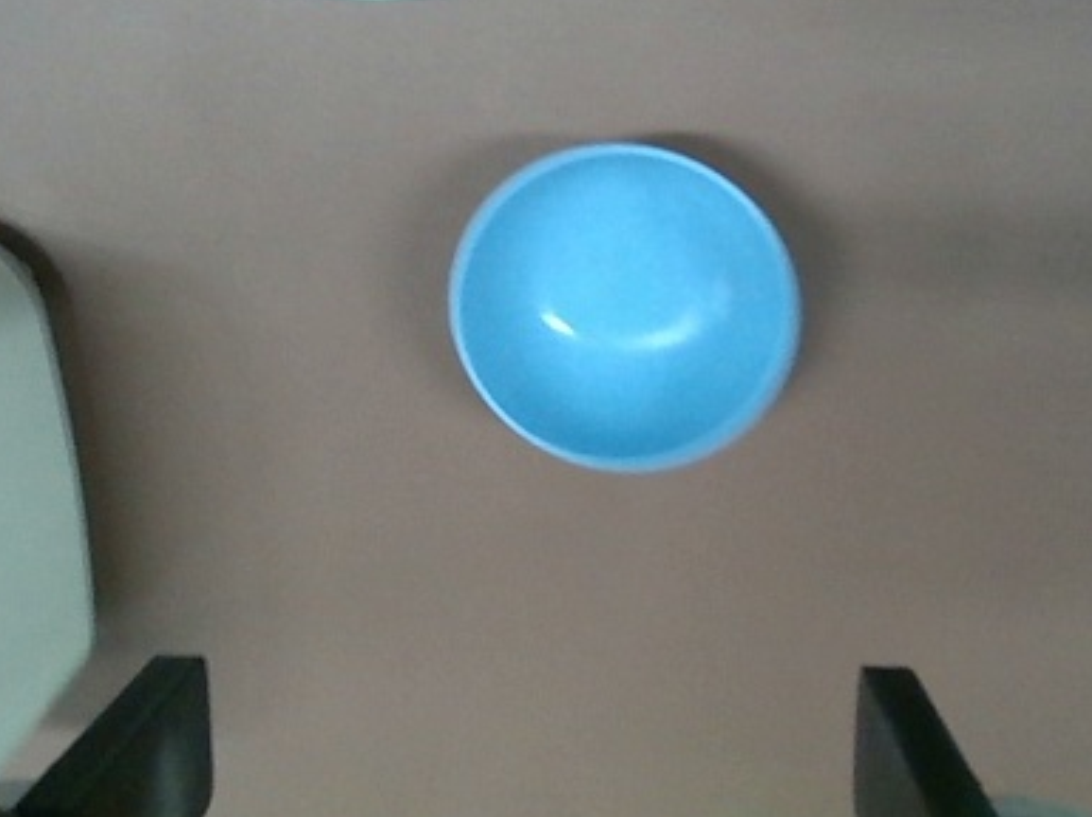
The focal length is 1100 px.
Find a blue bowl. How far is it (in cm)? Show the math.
Position in the image: (625, 285)
Opposite edges: (449, 306), (798, 306)
Size in pixels = 798 - 449 = 349 px
Real size ≈ 13.9 cm
Depth = focal length * real size / size in pixels = 1100 * 13.9 / 349 = 43.8 cm
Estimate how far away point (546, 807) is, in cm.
59.2
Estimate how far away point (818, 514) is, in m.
0.52
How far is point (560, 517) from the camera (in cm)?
52.9
